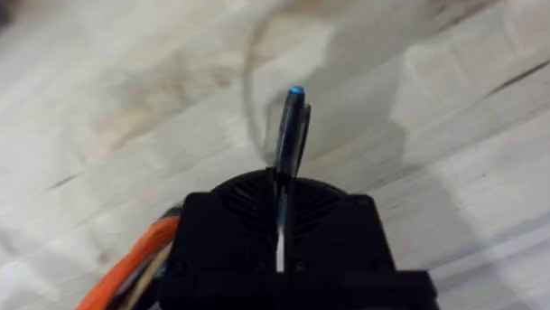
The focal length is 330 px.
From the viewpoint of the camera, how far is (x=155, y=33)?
0.276 meters

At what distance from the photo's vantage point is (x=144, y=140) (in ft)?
0.981

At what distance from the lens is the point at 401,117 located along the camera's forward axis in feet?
0.884

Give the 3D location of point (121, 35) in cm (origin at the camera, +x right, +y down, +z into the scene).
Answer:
(-13.0, -10.1, 27.9)

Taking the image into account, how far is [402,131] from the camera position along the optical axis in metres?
0.272

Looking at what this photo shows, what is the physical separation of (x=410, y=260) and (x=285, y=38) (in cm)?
22.2

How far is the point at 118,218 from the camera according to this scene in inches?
12.60

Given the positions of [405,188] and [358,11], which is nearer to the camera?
[358,11]

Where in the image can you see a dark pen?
(291, 128)

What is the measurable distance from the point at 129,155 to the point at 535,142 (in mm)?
344

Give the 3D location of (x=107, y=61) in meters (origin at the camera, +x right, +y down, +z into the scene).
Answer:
(-0.146, -0.082, 0.286)

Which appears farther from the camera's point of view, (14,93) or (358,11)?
(14,93)

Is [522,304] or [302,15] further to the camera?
[522,304]

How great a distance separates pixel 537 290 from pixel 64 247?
0.444 m

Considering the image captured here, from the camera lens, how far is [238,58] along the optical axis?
0.896 ft

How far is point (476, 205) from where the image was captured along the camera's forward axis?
0.913ft

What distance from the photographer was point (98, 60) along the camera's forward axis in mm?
286

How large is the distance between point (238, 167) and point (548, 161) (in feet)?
0.835
